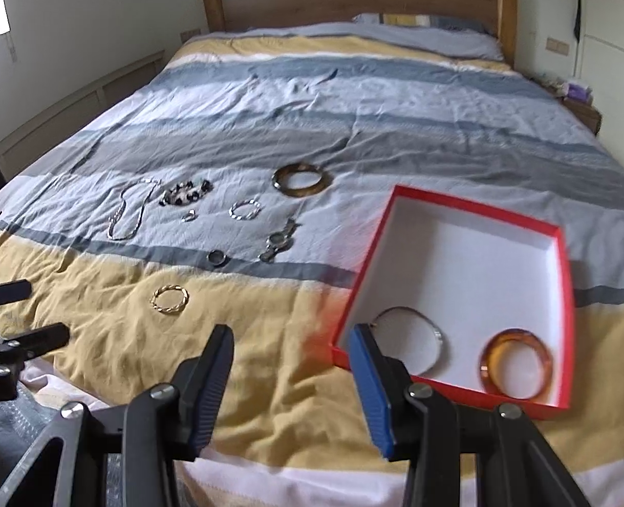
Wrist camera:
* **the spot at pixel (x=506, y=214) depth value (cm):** 29.6
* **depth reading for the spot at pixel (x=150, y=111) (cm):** 79.6
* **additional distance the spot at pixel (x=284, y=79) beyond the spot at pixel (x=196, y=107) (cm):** 13.9
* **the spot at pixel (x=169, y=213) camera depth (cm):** 40.2
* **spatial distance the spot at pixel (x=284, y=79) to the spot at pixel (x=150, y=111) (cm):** 43.4
